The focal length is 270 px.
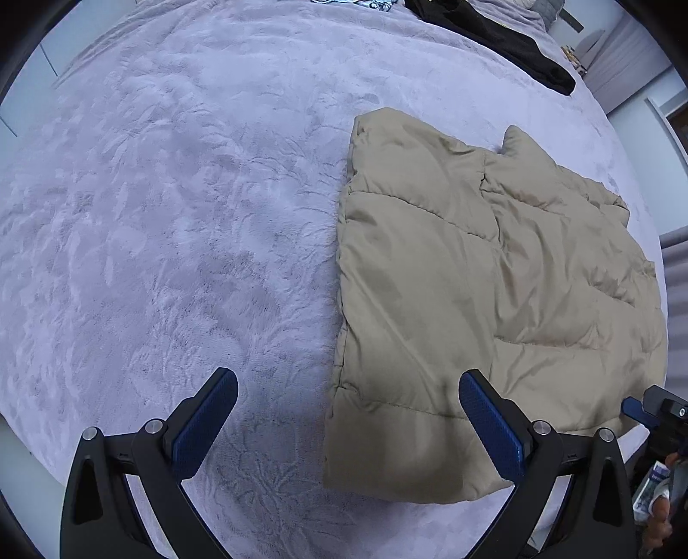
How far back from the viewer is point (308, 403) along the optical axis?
6.77 inches

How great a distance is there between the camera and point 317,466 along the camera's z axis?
16.0 centimetres

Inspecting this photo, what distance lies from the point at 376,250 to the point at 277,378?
0.108m

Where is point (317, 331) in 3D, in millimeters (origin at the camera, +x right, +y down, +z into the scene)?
(-19, 28, 185)

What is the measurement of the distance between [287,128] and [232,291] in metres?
0.161

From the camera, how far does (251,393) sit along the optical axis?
16.6cm

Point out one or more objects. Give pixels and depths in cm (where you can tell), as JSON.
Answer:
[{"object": "black garment", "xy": [494, 39]}, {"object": "lavender plush blanket", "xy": [172, 214], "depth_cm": 18.0}]

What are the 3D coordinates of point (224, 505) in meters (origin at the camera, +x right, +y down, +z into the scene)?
(-0.092, 0.163, 0.138)

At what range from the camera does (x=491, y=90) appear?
295mm

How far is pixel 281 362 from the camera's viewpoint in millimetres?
175

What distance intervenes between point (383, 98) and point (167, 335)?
1.052 ft

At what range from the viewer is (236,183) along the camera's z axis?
7.67 inches

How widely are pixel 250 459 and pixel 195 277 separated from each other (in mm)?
138

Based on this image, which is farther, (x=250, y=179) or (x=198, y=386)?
(x=250, y=179)

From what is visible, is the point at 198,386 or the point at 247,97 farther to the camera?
the point at 247,97

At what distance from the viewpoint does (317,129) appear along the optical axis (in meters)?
0.219

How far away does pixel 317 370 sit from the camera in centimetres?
17.8

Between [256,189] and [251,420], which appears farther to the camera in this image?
[256,189]
